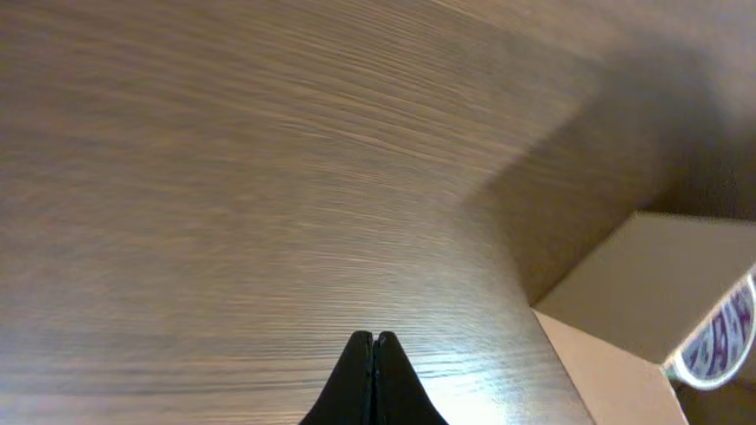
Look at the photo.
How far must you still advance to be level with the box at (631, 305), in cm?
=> 13.2 centimetres in the pointing direction.
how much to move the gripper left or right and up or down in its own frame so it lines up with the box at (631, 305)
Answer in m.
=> Move the gripper 0.170 metres right and 0.096 metres down.
